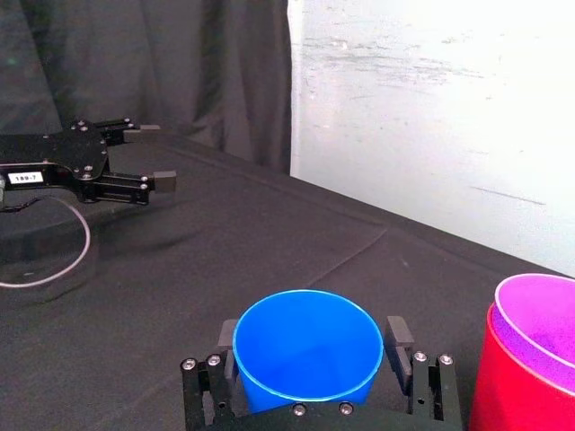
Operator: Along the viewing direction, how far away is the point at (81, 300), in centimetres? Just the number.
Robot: 29.2
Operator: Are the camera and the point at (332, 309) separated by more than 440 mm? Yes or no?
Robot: no
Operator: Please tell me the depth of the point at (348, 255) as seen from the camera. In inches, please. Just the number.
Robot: 14.1
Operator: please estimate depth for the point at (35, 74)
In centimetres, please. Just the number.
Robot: 60.4
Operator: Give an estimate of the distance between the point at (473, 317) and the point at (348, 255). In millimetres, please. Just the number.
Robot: 125
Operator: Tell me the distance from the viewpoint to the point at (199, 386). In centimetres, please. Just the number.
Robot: 14.4
